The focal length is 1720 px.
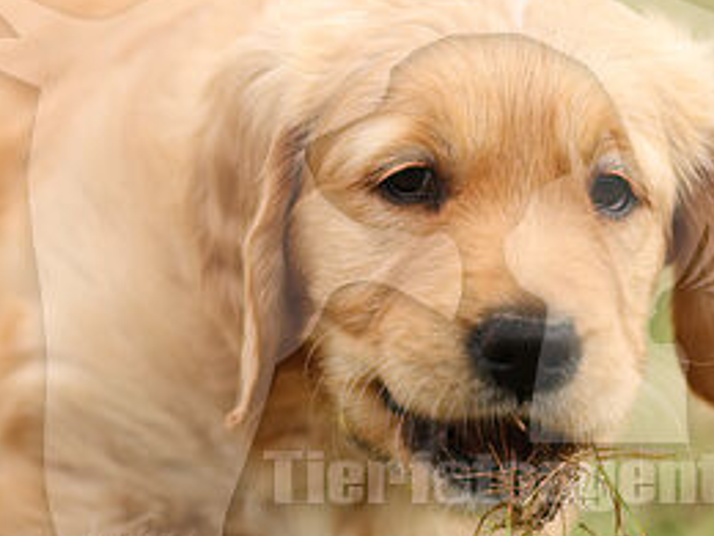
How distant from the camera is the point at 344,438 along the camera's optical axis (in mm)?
2182

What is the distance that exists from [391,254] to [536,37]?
0.30 meters

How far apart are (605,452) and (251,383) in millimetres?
437

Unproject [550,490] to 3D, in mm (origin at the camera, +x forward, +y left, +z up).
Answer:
(2078, -235, -271)

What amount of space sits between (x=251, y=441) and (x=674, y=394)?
0.54m

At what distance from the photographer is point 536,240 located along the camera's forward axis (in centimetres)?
195

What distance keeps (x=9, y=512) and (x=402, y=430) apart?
554 mm

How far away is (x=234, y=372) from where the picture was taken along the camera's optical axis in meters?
2.16

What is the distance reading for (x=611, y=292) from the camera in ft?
6.56

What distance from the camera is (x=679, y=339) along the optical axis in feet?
7.00

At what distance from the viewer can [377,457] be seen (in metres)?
2.18

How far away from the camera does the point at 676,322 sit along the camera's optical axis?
213 centimetres

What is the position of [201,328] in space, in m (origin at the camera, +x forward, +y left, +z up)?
(2.18, 0.19, -0.08)

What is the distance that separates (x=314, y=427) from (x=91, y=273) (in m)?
0.35

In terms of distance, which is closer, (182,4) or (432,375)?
(432,375)

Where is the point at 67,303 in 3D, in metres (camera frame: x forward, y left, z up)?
(2.25, 0.37, -0.05)

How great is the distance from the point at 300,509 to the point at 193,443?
0.18 metres

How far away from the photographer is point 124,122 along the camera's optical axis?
234 cm

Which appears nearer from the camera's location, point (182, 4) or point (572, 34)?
point (572, 34)

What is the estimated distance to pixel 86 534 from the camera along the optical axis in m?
2.19

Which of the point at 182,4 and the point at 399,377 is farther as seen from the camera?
the point at 182,4
